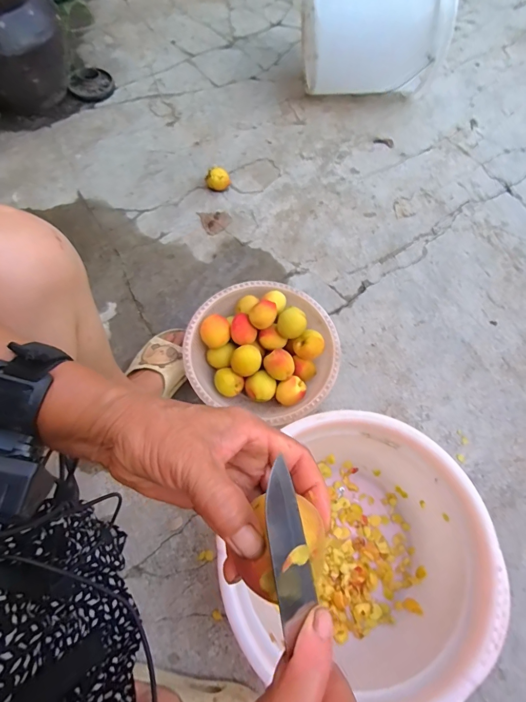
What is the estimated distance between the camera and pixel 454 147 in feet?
3.314

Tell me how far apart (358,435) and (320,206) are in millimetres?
582

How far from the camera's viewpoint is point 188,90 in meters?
1.043

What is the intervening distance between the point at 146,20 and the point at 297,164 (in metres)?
0.714

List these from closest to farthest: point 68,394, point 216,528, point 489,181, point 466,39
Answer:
point 216,528
point 68,394
point 489,181
point 466,39

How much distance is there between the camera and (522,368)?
76.1 centimetres

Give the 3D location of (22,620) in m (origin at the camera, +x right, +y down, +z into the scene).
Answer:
(-0.217, 0.244, 0.337)

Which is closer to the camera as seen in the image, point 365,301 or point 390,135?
point 365,301

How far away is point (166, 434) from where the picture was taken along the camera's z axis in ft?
0.692

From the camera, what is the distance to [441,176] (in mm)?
971

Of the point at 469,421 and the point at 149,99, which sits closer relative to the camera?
the point at 469,421

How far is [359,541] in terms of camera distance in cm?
61.8

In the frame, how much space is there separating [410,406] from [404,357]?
10.2 cm

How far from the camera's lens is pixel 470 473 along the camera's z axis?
26.68 inches

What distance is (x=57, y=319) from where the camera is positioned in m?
0.306

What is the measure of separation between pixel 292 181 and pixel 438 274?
41.9cm

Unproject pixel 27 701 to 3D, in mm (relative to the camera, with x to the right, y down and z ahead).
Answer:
(-203, 303, 322)

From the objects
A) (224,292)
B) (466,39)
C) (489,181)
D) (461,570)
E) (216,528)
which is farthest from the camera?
(466,39)

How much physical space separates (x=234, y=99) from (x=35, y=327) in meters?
1.024

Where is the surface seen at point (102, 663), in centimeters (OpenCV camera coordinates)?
(-19.6, 38.3, 45.7)

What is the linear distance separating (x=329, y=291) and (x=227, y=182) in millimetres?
355

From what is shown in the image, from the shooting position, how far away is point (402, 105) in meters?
1.068

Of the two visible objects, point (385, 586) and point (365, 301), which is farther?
point (365, 301)
